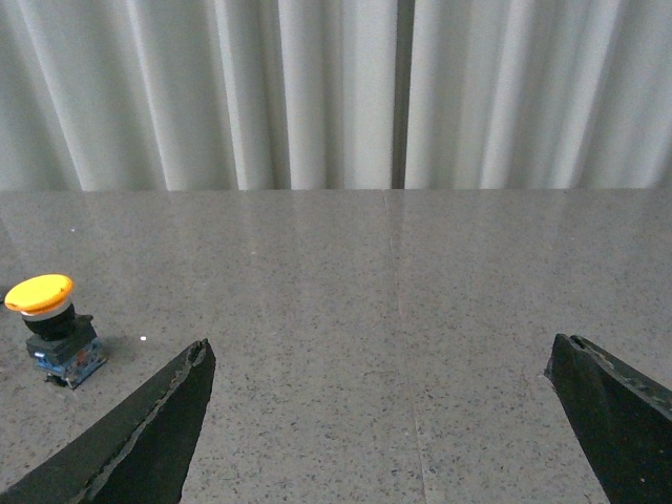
the point at (479, 349) compared to the point at (116, 194), nearer: the point at (479, 349)
the point at (206, 464) depth (from camera): 10.0 inches
the point at (211, 318) observed depth: 14.9 inches
